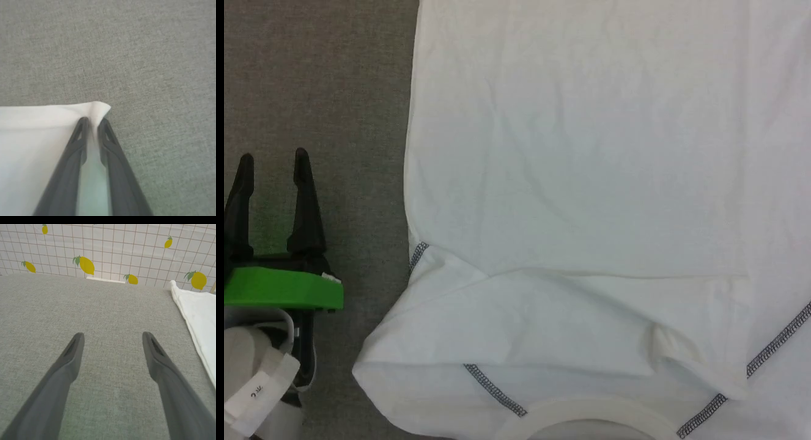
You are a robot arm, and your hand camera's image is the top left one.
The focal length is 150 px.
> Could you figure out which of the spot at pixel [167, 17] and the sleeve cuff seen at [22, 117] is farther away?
the spot at pixel [167, 17]
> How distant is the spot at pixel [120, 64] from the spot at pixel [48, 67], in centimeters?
5.1 cm
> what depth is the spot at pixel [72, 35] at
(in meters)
0.109 m
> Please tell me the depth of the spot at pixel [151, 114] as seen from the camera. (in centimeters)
10.4 cm
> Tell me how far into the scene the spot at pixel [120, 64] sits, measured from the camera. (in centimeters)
10.9 cm
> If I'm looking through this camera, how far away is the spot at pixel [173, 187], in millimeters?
98 mm
